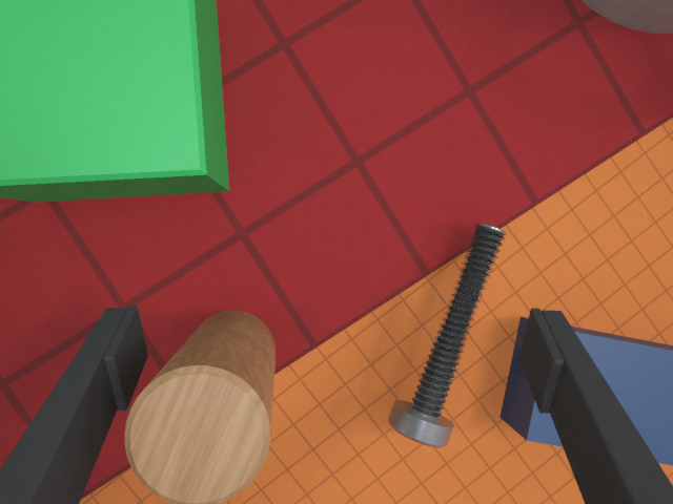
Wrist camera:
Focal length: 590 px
> I need to know: is the bolt at (447, 350) over 100mm from the camera?
1) Yes
2) No
1)
> Is the cube at (110, 99) nearer the camera than the spot at pixel (637, 261) is?
1) Yes
2) No
1)
> Say the depth of the block at (626, 375).
1) 174mm
2) 289mm
1)
> Of the cylinder at (206, 414) and the spot at pixel (448, 217), which is a longer way from the camera?
1) the cylinder at (206, 414)
2) the spot at pixel (448, 217)
2)
> What depth does the camera see the spot at pixel (506, 248) at?
1) 929mm
2) 549mm
3) 324mm
4) 191mm
4)
> what depth is the spot at pixel (319, 135) at
1) 182mm
2) 97mm
3) 340mm
4) 52mm
1)
> The spot at pixel (387, 373) is how far from the camera?
1) 189mm
2) 386mm
3) 788mm
4) 1608mm
1)
